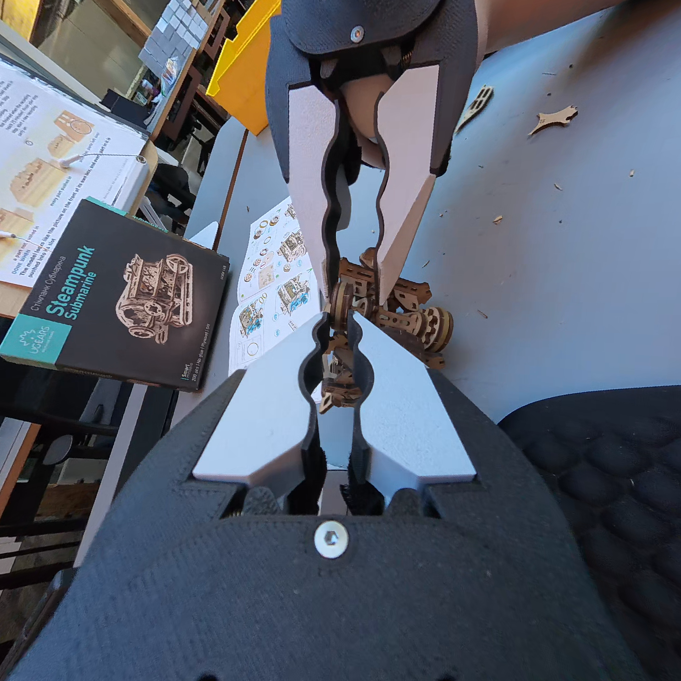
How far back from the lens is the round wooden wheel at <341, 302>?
0.145 meters
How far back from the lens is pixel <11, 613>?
2.422 meters
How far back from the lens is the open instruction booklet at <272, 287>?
0.342 meters
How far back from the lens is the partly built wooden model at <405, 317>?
0.159 meters
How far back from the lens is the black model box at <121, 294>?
0.325 meters
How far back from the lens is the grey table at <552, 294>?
0.168 meters
